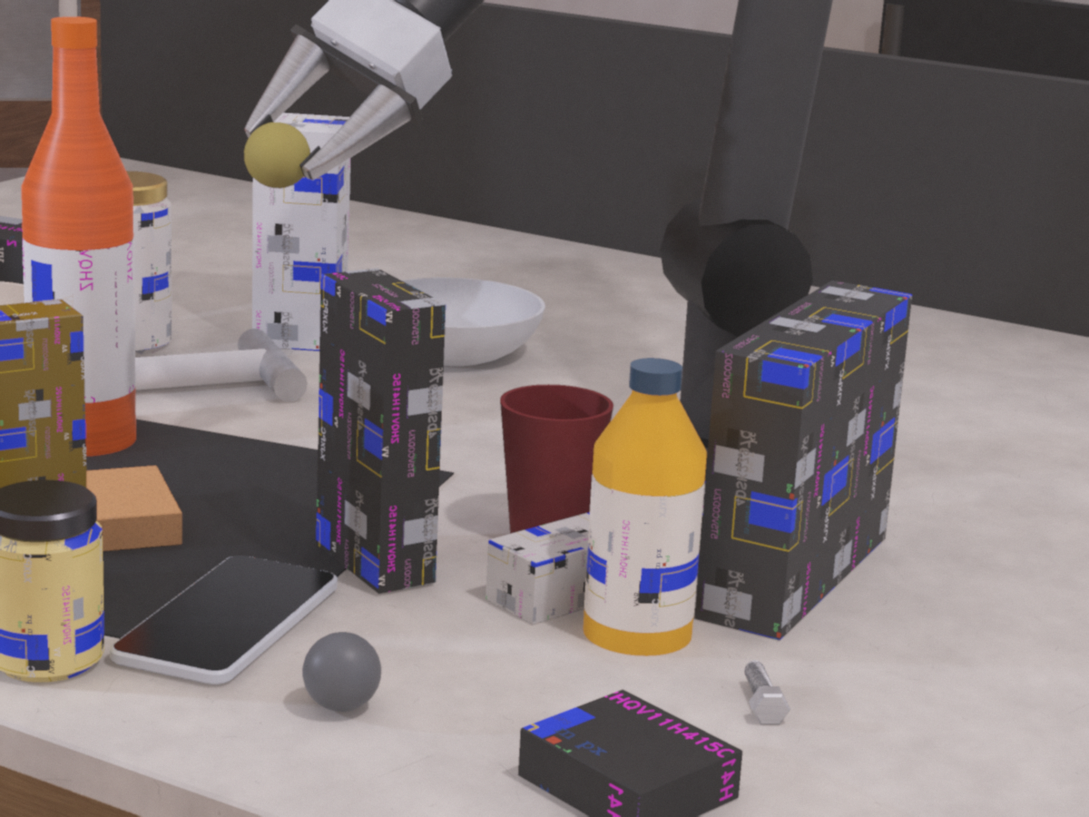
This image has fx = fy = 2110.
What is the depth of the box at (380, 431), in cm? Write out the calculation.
True size ≈ 19.8 cm
Edge pixels: (377, 593), (383, 271)
Apparent size = √((383 − 377)² + (593 − 271)²) = 322 px
Depth = focal length × true size ÷ apparent size = 2110 × 19.8 ÷ 322 = 129.7 cm
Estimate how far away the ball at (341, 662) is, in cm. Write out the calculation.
True size ≈ 4.2 cm
Edge pixels: (341, 632), (341, 711)
Apparent size = 711 − 632 = 79 px
Depth = focal length × true size ÷ apparent size = 2110 × 4.2 ÷ 79 = 112.2 cm
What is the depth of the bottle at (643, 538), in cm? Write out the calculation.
True size ≈ 17.4 cm
Edge pixels: (635, 654), (657, 357)
Apparent size = √((657 − 635)² + (654 − 357)²) = 298 px
Depth = focal length × true size ÷ apparent size = 2110 × 17.4 ÷ 298 = 123.2 cm
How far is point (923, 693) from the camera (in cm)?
120.3
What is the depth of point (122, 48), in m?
2.377
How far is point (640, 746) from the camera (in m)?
1.064
